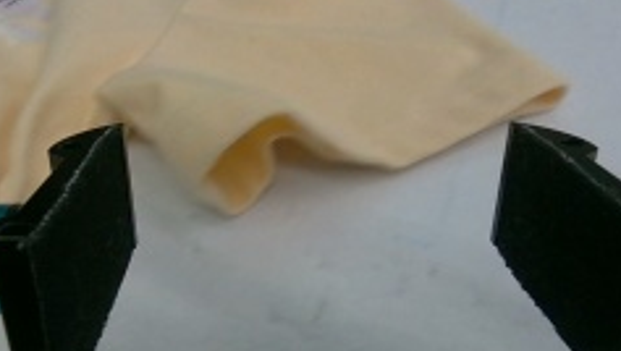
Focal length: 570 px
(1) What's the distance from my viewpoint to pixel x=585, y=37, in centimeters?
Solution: 21.6 centimeters
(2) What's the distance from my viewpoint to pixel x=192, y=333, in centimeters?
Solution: 13.4 centimeters
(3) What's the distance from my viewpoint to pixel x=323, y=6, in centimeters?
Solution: 22.1 centimeters
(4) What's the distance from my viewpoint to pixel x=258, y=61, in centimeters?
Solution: 19.8 centimeters
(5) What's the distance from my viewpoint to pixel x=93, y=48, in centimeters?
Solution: 19.5 centimeters
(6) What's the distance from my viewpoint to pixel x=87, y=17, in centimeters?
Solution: 20.8 centimeters
